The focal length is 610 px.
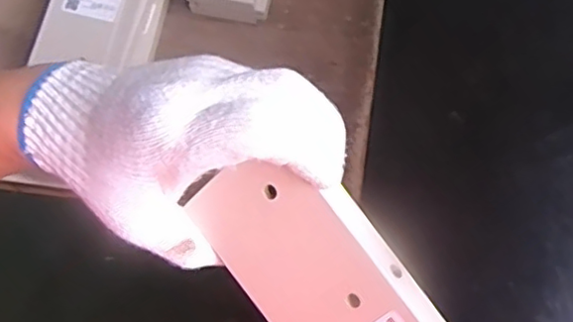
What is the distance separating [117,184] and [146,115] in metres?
0.041

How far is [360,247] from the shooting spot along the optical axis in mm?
285

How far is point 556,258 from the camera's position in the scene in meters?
0.647

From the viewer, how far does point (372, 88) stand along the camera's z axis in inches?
28.84

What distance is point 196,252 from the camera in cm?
32.7

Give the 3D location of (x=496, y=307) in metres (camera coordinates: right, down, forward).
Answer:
(0.229, 0.159, 0.639)

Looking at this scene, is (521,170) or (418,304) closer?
(418,304)

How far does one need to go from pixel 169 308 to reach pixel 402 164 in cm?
115.3

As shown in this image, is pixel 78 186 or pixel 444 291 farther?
pixel 444 291

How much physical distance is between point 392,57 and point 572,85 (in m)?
0.219

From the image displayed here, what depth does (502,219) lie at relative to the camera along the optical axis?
2.194 feet

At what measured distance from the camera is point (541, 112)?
28.21 inches

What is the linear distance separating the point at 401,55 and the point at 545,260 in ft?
0.961

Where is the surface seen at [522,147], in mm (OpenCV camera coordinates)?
(275, -16, 700)

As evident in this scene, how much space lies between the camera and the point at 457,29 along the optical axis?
2.457 feet

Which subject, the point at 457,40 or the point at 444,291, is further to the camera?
the point at 457,40

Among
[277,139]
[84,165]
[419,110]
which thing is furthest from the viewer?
[419,110]

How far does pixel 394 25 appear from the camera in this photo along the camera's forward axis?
0.763 m

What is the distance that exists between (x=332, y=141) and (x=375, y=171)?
1.367ft

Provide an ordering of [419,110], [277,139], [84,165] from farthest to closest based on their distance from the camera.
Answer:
1. [419,110]
2. [84,165]
3. [277,139]

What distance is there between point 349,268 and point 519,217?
1.448ft

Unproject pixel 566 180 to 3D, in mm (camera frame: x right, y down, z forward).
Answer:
(322, 23, 683)

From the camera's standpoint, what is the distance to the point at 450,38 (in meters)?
0.748
